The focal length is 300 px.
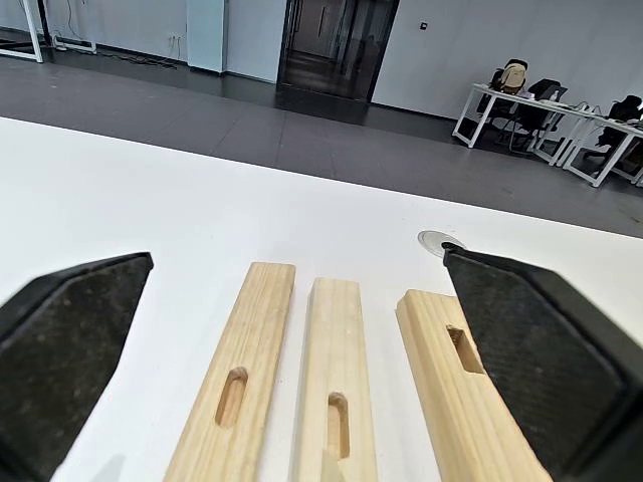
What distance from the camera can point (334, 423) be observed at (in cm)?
16.3

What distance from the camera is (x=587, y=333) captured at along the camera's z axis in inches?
1.96

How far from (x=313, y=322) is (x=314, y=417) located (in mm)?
66

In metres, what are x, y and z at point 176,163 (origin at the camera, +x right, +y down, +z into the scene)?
(-0.199, -0.127, 0.430)

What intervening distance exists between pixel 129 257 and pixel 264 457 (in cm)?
12.2

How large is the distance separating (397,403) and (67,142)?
517 millimetres

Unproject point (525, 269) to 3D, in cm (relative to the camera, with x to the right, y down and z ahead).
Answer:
(4.5, 0.3, 6.6)

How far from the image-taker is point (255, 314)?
0.697ft

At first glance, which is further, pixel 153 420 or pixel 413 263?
pixel 413 263

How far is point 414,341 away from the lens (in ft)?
0.730

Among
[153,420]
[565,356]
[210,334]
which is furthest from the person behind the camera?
[210,334]

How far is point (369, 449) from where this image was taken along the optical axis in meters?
0.151

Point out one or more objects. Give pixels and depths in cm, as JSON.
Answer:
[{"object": "legs", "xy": [329, 362], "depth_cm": 18.9}]

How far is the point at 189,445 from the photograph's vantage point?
0.141m

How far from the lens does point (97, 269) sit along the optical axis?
0.240ft

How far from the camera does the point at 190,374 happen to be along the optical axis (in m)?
0.180

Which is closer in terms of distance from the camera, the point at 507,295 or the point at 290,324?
the point at 507,295

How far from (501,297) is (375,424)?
14.0 centimetres
